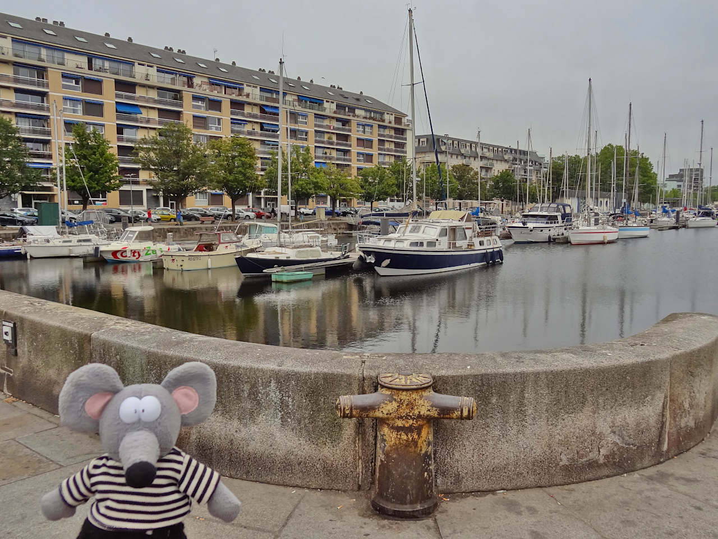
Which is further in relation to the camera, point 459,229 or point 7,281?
point 459,229

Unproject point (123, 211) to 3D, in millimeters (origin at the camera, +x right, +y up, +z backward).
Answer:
(-22427, 5520, -54031)

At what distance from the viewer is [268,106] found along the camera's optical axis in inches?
3086

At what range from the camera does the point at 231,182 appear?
5484cm

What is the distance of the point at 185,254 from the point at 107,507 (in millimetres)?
29418

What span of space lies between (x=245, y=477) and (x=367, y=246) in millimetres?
24428

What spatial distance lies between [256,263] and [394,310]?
8.96m

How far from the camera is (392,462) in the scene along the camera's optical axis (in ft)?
11.9

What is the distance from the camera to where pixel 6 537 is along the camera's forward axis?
334 centimetres

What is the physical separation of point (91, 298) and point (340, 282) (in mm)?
10818

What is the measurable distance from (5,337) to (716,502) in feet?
21.3

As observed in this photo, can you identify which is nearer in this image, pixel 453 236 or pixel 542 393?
pixel 542 393

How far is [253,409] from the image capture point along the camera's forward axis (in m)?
4.10

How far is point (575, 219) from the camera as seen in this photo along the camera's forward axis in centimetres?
6166

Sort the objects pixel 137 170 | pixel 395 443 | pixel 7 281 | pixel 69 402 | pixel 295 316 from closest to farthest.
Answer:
pixel 69 402
pixel 395 443
pixel 295 316
pixel 7 281
pixel 137 170

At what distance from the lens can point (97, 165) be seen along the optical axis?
49.8 metres

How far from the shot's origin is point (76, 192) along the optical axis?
54844 millimetres

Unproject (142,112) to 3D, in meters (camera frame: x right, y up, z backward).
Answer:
(-24.61, 17.86, -64.50)

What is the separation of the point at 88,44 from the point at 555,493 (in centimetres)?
7076

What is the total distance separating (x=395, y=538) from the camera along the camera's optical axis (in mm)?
3352

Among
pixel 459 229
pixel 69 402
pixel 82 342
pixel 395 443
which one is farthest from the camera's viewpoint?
pixel 459 229

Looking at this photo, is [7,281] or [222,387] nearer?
[222,387]

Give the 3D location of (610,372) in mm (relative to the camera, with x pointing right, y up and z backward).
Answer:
(1803, -739, -4082)
